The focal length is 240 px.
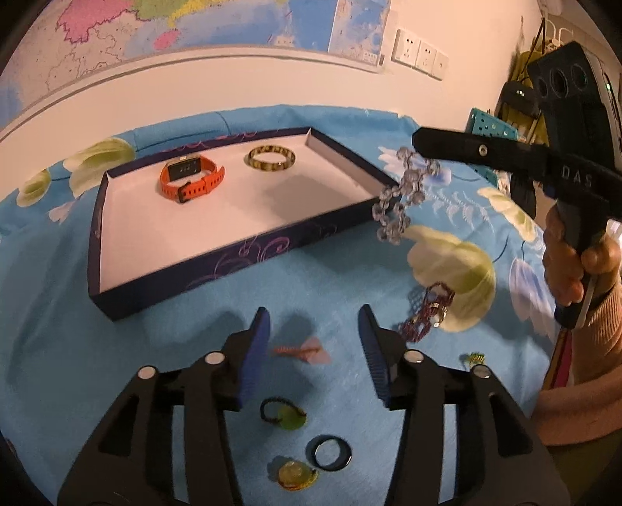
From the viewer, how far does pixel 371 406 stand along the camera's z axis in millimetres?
118

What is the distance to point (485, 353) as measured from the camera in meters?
0.148

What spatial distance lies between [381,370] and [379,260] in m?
0.135

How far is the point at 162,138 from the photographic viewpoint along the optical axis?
268 mm

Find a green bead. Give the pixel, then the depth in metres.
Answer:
(281, 414), 0.108 metres

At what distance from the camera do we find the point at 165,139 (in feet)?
0.890

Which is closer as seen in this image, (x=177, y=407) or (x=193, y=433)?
(x=193, y=433)

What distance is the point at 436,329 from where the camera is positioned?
162mm

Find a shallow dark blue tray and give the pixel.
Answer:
[233,255]

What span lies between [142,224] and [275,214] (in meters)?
0.131

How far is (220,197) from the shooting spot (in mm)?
224

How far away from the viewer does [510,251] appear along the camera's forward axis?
252 mm

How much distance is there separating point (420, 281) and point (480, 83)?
0.996m

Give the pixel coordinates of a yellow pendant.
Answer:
(297, 472)

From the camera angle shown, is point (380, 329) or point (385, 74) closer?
point (380, 329)

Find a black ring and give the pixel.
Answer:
(332, 453)

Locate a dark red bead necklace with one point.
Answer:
(425,311)

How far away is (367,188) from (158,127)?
1.017 feet

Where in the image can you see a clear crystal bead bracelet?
[402, 194]

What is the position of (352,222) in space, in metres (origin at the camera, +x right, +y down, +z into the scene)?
(0.037, -0.027, 0.219)

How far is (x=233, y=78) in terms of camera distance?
28.5 cm

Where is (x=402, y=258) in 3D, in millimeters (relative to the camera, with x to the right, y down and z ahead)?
(82, 7, 209)

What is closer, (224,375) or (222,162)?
(224,375)
